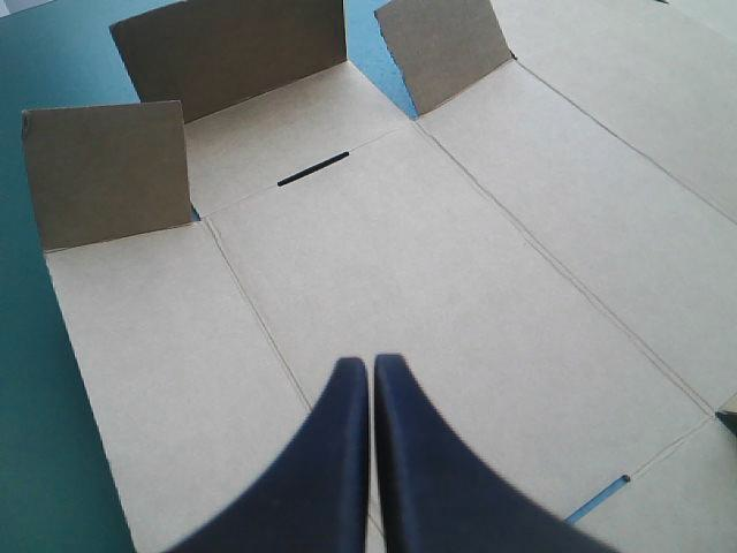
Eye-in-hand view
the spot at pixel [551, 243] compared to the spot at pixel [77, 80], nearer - The spot at pixel [551, 243]
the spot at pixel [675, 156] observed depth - 16.1 inches
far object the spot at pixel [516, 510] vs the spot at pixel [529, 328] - The spot at pixel [529, 328]
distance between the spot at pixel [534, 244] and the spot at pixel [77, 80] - 16.8 inches
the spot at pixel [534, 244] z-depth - 14.8 inches
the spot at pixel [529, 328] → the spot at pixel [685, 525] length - 4.7 inches
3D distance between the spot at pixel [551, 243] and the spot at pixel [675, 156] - 4.8 inches
